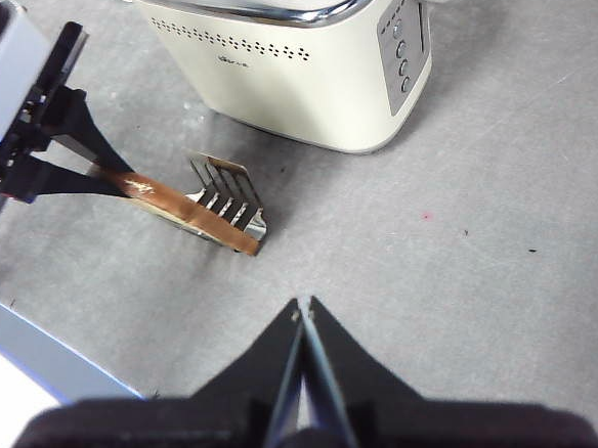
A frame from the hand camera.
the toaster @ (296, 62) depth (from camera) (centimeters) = 36.6
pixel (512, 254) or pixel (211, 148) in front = pixel (512, 254)
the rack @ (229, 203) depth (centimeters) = 48.9
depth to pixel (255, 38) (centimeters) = 36.1
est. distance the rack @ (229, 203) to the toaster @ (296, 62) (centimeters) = 17.8
